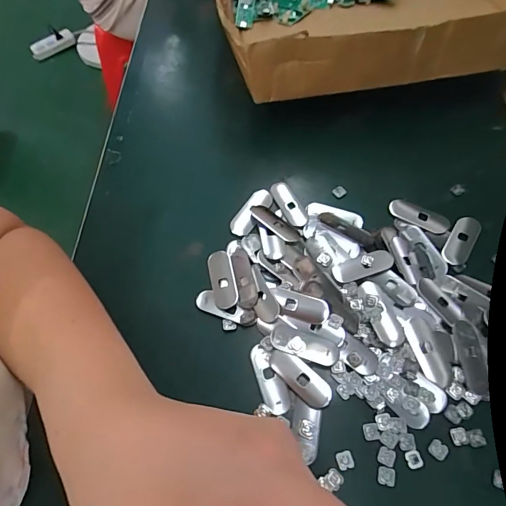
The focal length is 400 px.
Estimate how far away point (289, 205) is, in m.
0.354
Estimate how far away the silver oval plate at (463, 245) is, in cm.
32.8
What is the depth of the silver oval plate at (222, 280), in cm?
32.4
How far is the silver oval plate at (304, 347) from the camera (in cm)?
29.2
